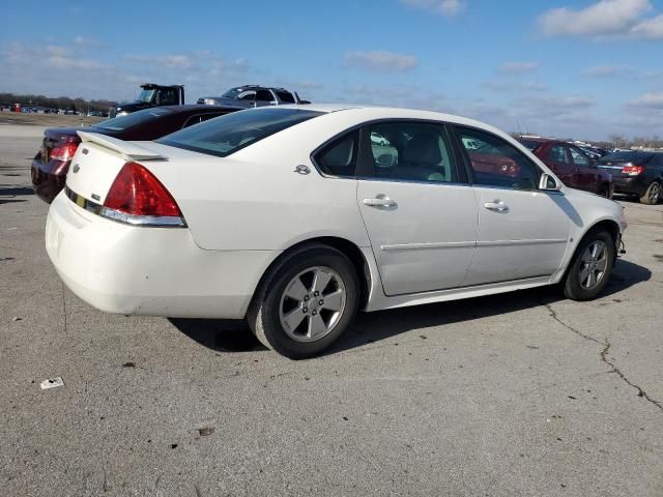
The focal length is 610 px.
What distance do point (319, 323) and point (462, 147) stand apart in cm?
178

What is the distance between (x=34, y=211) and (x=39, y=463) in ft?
20.4

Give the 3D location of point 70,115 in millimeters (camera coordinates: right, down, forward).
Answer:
(-26525, -13553, 61688)

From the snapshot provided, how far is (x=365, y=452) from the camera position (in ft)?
9.25

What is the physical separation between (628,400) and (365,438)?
1715 mm

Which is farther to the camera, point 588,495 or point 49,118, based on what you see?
point 49,118

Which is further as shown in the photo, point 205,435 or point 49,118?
point 49,118

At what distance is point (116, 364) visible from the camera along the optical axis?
3.51 meters

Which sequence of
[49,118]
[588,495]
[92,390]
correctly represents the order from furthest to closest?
[49,118] → [92,390] → [588,495]

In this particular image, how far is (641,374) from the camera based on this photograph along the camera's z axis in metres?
3.99

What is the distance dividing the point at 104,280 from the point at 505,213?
2927 millimetres

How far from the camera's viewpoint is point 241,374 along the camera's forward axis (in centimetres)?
352

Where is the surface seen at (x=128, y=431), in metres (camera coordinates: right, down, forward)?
(-0.95, 0.85, 2.83)

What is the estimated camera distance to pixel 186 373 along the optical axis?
11.4 feet

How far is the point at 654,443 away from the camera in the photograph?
10.2 feet

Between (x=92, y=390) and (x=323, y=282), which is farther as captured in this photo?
(x=323, y=282)

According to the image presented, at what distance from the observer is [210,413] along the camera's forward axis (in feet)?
10.0

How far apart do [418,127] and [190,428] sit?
2601 millimetres

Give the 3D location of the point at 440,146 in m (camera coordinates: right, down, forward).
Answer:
(0.80, -0.75, 4.45)

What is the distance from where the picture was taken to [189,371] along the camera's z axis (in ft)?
11.5

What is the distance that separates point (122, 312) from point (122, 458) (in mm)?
860

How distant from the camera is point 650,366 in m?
4.14

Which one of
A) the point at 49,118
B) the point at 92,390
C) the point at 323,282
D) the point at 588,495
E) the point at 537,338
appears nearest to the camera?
the point at 588,495
